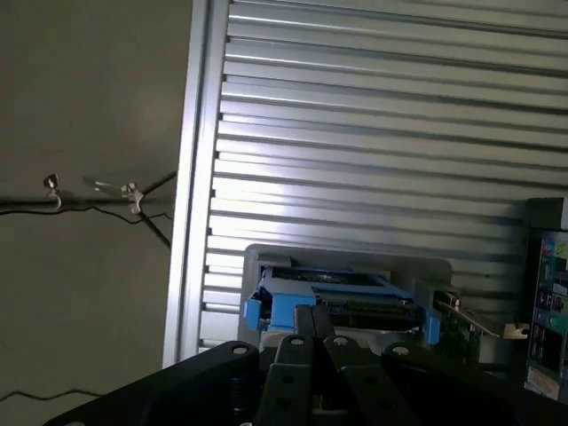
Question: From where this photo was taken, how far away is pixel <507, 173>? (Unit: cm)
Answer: I'd estimate 36.8 cm.

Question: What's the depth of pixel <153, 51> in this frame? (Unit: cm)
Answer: Roughly 119.6 cm.

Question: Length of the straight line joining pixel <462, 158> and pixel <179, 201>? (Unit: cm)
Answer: Just about 30.2 cm.

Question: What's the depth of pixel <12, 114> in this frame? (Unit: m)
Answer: The camera is 1.211 m from pixel <12, 114>.

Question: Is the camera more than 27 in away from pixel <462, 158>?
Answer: no

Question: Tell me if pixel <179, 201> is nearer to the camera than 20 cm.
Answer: no

